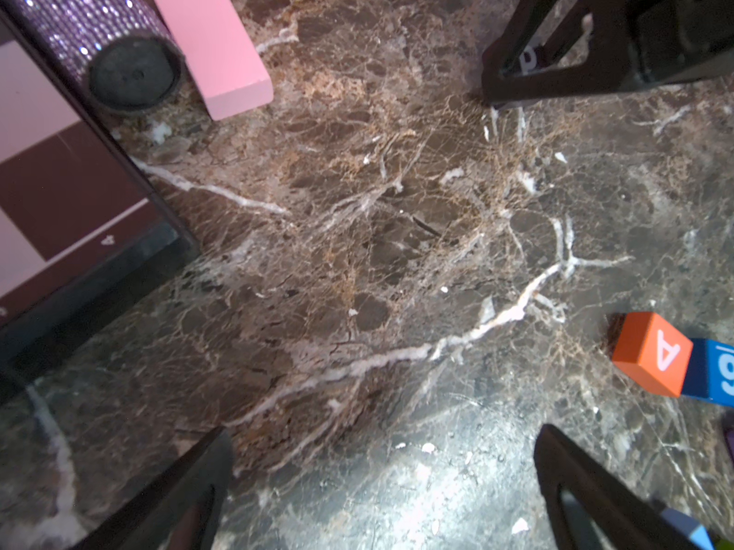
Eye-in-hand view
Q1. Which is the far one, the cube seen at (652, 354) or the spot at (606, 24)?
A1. The cube seen at (652, 354).

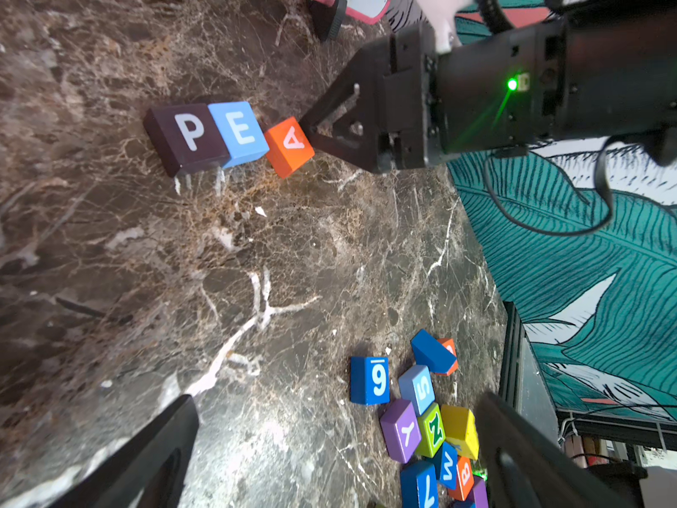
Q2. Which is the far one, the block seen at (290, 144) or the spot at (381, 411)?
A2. The spot at (381, 411).

